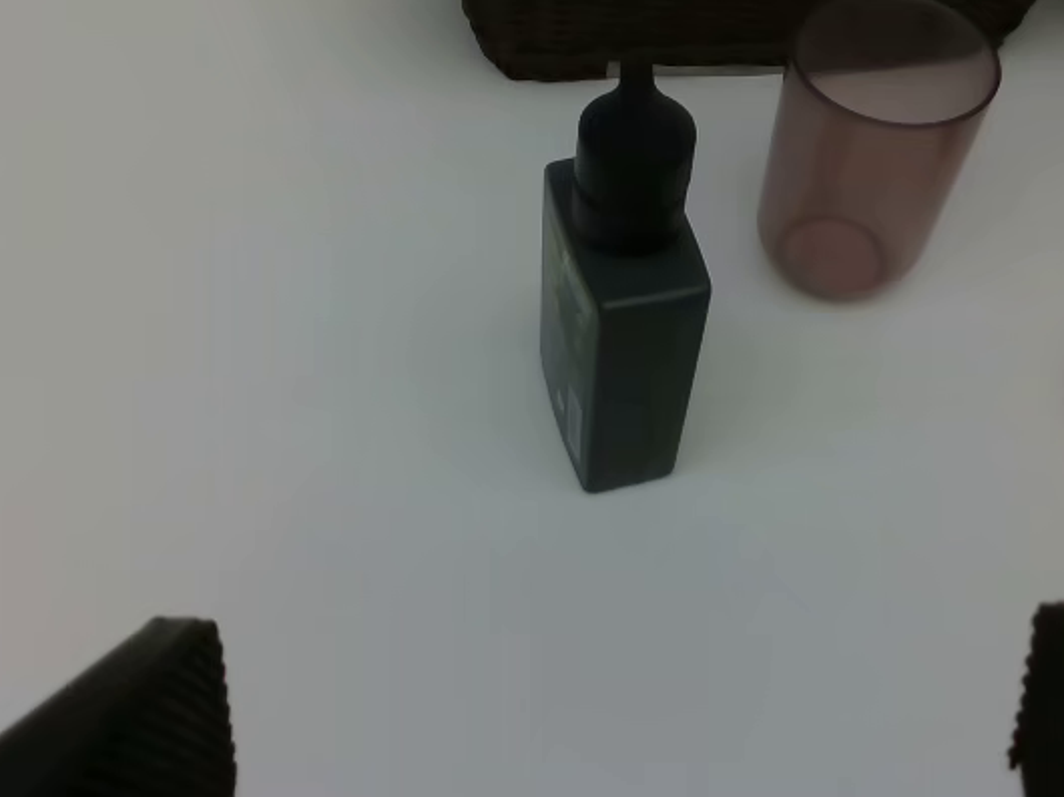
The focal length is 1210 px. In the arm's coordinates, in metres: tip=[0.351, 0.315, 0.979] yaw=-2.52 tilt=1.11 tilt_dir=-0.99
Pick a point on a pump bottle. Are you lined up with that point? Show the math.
Pump bottle: pixel (625, 336)
Where the gripper would land, going straight down: below the picture
Error right in the picture ≈ 0.020 m
Error up in the picture ≈ 0.167 m
Picture right, in the arm's axes = (cos(yaw), sin(yaw)) = (cos(-2.52), sin(-2.52)) = (-0.813, -0.582)
Picture up, in the arm's axes = (-sin(yaw), cos(yaw)) = (0.582, -0.813)
Move = error right × picture right + error up × picture up = 0.020 × (-0.813, -0.582) + 0.167 × (0.582, -0.813) = (0.081, -0.147) m
New position = tip + move = (0.351, 0.315) + (0.081, -0.147) = (0.432, 0.168) m
Length of the move = √(0.081² + (-0.147)²) = 0.168 m
Lined up (within 0.02 m)? 0.168 ≥ 0.02, so no
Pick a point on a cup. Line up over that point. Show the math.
Cup: pixel (876, 143)
Where the gripper would land, going straight down: below the picture
Error right in the picture ≈ 0.101 m
Error up in the picture ≈ 0.245 m
Picture right, in the arm's axes = (cos(yaw), sin(yaw)) = (cos(-2.52), sin(-2.52)) = (-0.813, -0.582)
Picture up, in the arm's axes = (-sin(yaw), cos(yaw)) = (0.582, -0.813)
Move = error right × picture right + error up × picture up = 0.101 × (-0.813, -0.582) + 0.245 × (0.582, -0.813) = (0.060, -0.258) m
New position = tip + move = (0.351, 0.315) + (0.060, -0.258) = (0.411, 0.057) m
Length of the move = √(0.060² + (-0.258)²) = 0.265 m
Lined up before the move (within 0.02 m)? 0.265 ≥ 0.02, so no
